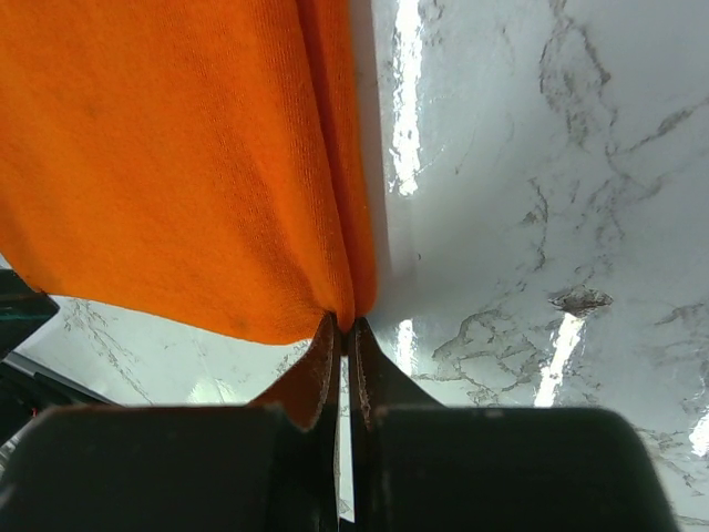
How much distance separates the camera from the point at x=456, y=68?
Approx. 8.7 centimetres.

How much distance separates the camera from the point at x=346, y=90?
Approx. 9.8 centimetres.

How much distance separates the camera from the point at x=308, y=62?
Approx. 9.6 centimetres.

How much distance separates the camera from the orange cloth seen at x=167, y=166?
Approx. 13.5 centimetres.

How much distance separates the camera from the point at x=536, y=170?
Approx. 9.3 centimetres.

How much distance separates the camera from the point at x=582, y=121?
Approx. 8.3 centimetres.

